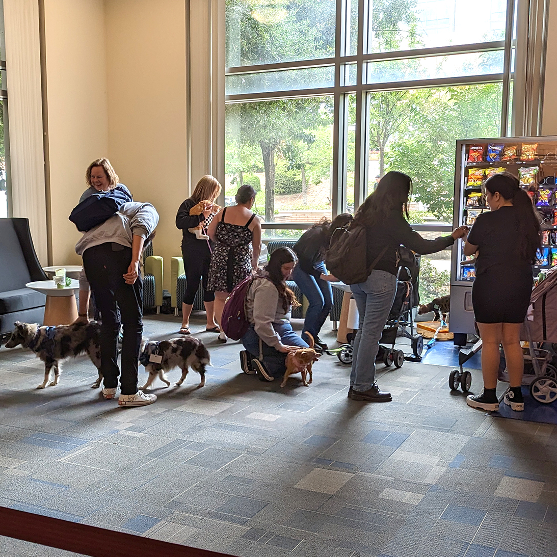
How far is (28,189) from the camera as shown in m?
7.75

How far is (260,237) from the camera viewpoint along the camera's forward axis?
20.1ft

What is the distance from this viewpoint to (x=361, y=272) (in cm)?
421

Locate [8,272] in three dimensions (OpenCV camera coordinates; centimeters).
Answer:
(-278, -6, 682)

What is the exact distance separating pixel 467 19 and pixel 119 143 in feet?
15.0

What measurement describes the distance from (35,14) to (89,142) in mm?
1613

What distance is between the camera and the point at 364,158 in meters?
7.73

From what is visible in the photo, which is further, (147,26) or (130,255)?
(147,26)

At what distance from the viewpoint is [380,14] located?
745 cm

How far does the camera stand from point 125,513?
2707 mm

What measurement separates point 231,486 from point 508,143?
4190mm

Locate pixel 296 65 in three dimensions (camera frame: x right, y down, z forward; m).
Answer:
(0.22, -2.52, 7.93)

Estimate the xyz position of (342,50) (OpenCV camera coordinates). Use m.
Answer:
(0.73, -2.60, 7.63)

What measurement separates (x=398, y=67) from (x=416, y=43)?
30 cm

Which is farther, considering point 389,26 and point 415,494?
point 389,26

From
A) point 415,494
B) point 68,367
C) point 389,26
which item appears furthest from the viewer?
point 389,26

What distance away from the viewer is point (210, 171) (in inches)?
330

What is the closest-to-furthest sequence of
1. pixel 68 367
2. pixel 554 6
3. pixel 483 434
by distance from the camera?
1. pixel 483 434
2. pixel 68 367
3. pixel 554 6

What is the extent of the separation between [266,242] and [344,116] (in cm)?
177

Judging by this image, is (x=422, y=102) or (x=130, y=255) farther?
(x=422, y=102)

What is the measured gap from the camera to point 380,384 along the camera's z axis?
487 centimetres

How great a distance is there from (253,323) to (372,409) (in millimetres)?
1157

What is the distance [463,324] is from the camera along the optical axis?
5.94 metres
